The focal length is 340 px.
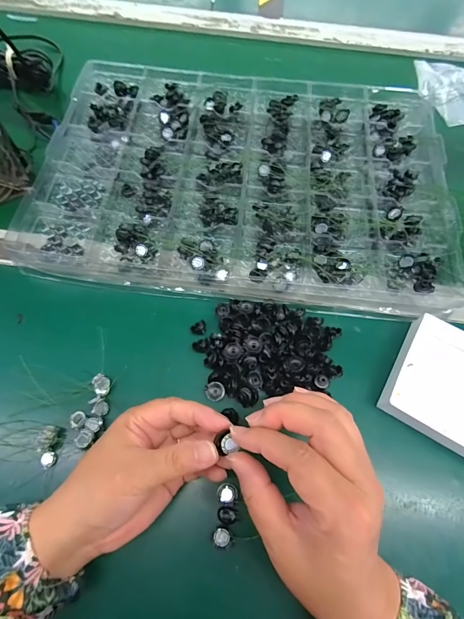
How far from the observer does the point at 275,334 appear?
0.321m

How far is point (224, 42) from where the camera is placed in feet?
1.814

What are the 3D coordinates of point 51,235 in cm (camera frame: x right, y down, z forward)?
(-18.6, -7.6, 35.0)

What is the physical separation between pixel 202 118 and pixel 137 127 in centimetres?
8.0

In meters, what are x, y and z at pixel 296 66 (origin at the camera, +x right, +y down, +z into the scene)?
(0.099, -0.373, 0.548)

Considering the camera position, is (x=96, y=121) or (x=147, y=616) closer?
(x=147, y=616)

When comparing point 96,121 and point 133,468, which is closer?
point 133,468

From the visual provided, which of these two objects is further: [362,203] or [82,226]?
[362,203]

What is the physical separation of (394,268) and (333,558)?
0.276 m

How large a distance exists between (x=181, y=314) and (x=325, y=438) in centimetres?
19.9

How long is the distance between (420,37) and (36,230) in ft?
2.104

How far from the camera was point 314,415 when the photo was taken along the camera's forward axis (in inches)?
7.31

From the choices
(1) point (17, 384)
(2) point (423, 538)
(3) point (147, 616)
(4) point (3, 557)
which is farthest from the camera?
(1) point (17, 384)

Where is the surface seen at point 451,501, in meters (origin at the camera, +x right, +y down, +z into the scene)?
(0.184, 0.161, 0.280)

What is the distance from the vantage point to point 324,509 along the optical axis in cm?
16.1

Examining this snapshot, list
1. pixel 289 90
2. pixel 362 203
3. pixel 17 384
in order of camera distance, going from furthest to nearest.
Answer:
pixel 289 90 → pixel 362 203 → pixel 17 384

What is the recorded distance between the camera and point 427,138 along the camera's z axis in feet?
1.417

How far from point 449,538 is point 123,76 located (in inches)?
24.91

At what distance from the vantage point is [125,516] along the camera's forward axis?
20.2cm

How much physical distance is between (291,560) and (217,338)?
7.26 inches

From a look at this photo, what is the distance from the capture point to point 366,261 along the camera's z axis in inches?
13.95

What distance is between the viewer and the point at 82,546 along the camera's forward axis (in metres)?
0.200

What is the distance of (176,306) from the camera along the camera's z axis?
342mm
